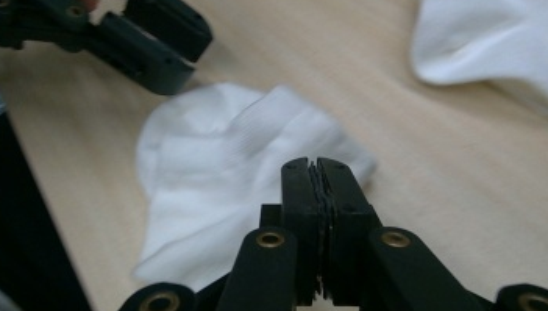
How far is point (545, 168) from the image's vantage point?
0.438ft

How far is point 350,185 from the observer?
0.267 ft

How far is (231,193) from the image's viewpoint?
0.120 metres

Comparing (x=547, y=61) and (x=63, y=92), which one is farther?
(x=63, y=92)

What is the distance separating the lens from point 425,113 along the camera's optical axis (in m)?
0.154

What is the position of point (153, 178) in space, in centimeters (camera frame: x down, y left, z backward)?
(1.1, 5.5, -15.6)

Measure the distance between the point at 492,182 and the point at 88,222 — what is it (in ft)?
0.572

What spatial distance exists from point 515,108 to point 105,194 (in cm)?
19.1

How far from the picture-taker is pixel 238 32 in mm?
202

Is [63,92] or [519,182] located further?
[63,92]

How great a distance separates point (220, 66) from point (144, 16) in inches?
1.80

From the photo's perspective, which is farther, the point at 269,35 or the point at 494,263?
the point at 269,35

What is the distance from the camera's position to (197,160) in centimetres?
13.8

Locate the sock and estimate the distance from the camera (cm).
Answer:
(209, 171), 13.3 cm

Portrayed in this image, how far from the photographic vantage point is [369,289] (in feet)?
0.228

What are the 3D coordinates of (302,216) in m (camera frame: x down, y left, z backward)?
(0.013, -0.006, -0.072)

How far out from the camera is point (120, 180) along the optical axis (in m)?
0.162

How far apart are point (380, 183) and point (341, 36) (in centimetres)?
9.0
